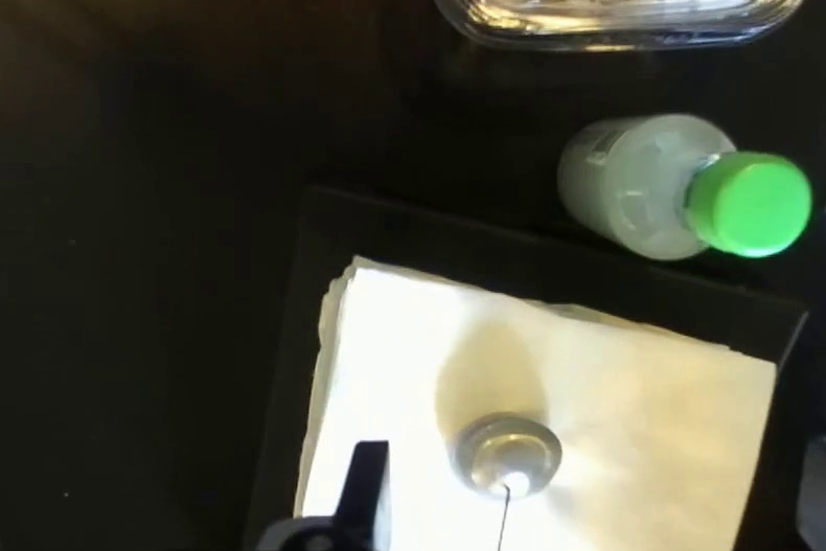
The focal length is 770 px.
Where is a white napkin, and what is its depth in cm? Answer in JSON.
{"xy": [444, 352], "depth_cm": 27.4}
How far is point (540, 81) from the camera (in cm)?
33.6
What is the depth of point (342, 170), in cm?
34.3
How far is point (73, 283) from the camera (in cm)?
35.1
